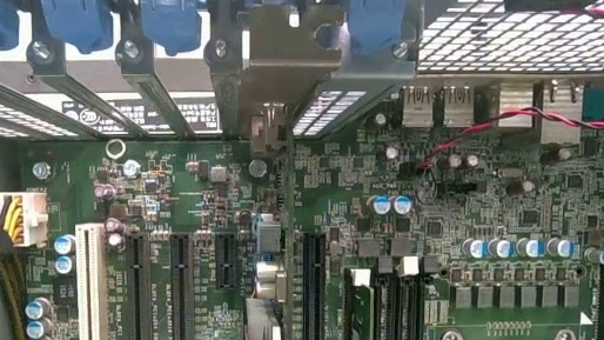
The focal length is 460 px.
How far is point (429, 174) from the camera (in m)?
0.213
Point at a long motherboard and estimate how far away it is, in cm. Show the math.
Location: (438, 286)
Edges: (50, 236), (598, 308)
Apparent span = √((598 - 50)² + (308 - 236)²) = 553 px
Actual span ≈ 26.4 cm
Depth = focal length × actual span / apparent span = 460 × 26.4 / 553 = 22.0 cm
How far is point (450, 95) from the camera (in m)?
0.196
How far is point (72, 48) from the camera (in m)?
0.103
